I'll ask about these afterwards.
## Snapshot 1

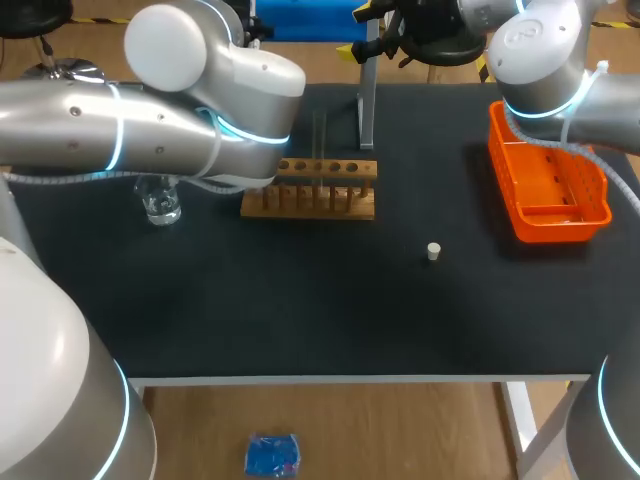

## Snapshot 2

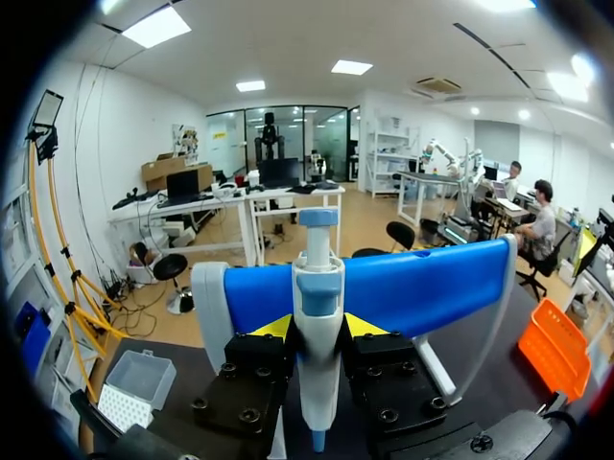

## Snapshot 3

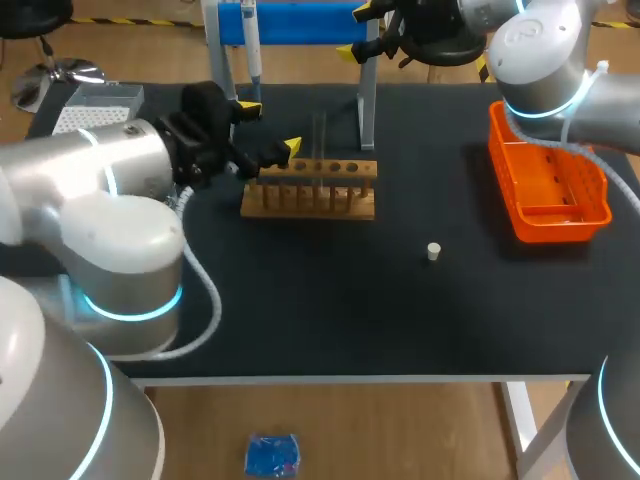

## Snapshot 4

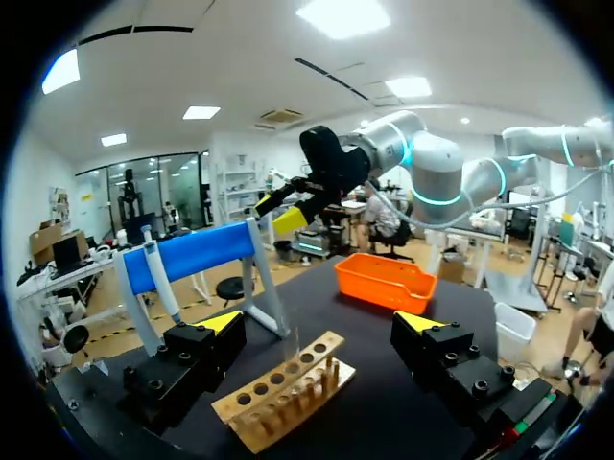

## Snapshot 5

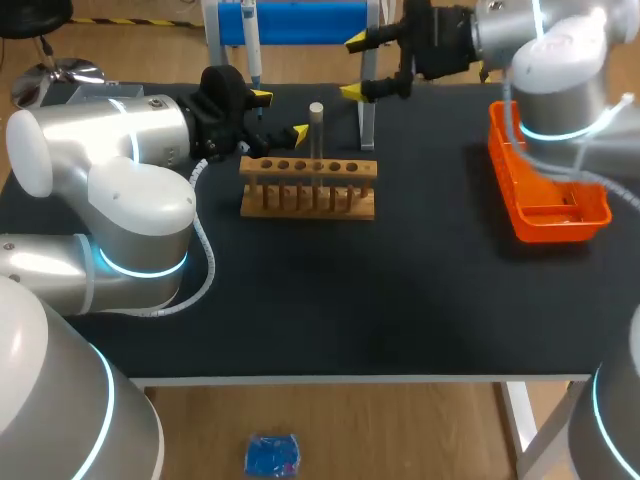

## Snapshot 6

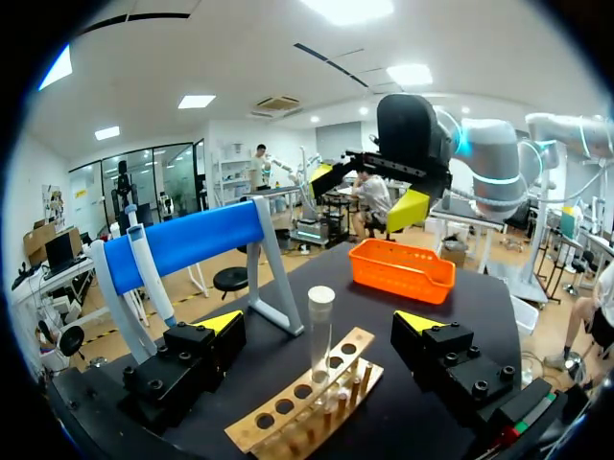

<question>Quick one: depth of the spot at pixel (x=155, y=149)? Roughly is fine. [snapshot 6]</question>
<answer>Approximately 3.8m.</answer>
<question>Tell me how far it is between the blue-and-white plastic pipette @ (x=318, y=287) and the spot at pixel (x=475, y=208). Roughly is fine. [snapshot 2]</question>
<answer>About 3.3m.</answer>
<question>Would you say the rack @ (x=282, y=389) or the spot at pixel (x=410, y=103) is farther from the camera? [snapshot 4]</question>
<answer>Looks like the spot at pixel (x=410, y=103).</answer>
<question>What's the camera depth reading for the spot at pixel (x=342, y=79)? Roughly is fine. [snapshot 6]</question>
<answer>About 2.5m.</answer>
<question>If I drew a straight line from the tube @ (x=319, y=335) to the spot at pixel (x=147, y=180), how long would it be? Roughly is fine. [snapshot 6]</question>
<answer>They're about 5.9m apart.</answer>
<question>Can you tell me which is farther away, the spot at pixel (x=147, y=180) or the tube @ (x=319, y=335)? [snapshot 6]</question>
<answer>The spot at pixel (x=147, y=180), by depth.</answer>
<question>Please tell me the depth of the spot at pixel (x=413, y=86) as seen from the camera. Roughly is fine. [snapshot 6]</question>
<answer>I'd estimate 2.5m.</answer>
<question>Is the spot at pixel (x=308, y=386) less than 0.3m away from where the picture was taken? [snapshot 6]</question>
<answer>Yes</answer>
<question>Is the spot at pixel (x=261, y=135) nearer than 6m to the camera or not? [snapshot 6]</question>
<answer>Yes</answer>
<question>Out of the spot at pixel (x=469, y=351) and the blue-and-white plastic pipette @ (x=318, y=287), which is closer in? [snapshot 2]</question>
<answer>The blue-and-white plastic pipette @ (x=318, y=287), I think.</answer>
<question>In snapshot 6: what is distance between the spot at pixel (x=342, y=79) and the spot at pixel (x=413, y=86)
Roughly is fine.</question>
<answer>Roughly 1.3m in a straight line.</answer>
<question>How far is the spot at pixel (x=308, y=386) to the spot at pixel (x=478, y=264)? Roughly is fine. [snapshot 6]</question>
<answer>approx 2.8m</answer>
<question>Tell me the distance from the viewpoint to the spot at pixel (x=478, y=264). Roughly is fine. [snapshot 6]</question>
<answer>It's about 2.0m away.</answer>
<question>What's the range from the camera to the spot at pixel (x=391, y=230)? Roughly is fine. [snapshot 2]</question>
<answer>1.4m, roughly.</answer>
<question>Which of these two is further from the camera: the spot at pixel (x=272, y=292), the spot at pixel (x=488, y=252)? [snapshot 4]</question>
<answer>The spot at pixel (x=488, y=252) is further away.</answer>
